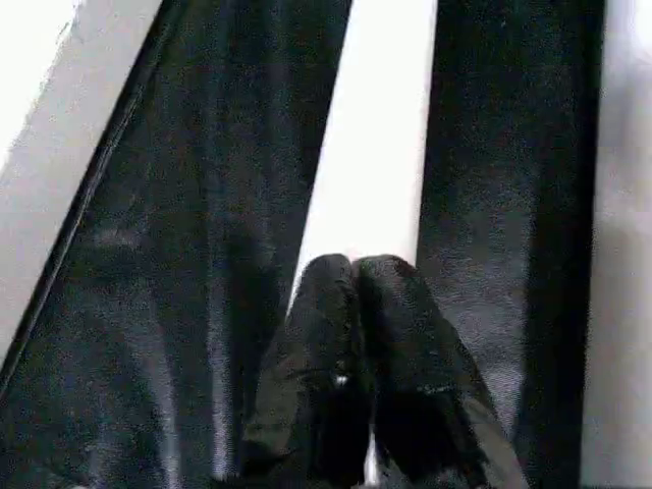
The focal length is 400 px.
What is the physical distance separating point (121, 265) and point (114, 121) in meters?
0.069

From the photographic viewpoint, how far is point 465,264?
0.145 meters

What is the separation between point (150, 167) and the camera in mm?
177

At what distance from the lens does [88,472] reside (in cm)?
15.1

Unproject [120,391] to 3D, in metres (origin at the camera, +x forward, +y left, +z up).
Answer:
(0.156, 0.080, -0.057)

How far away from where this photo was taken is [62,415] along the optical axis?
15.8cm

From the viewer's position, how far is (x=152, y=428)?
0.497 feet

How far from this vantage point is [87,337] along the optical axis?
16.4 centimetres

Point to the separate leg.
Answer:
(378, 154)

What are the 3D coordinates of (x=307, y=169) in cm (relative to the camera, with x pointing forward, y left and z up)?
(16.5, 0.8, 3.2)

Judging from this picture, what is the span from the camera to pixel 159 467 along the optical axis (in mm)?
148

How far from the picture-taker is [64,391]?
16.0 centimetres

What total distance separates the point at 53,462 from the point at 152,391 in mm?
47
